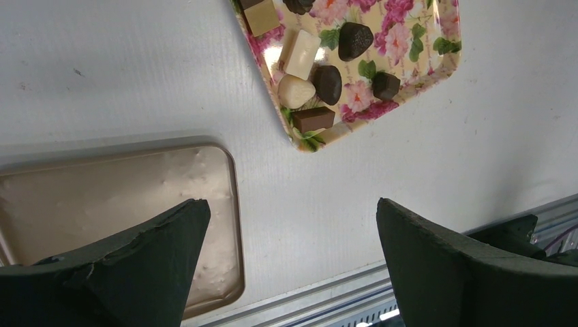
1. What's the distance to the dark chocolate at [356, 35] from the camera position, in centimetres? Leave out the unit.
25.8
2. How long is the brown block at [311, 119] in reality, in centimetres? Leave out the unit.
3.8
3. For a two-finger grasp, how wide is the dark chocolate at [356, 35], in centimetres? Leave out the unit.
2.9
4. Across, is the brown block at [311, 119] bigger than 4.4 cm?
nope
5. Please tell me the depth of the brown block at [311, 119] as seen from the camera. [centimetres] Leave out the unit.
26.8
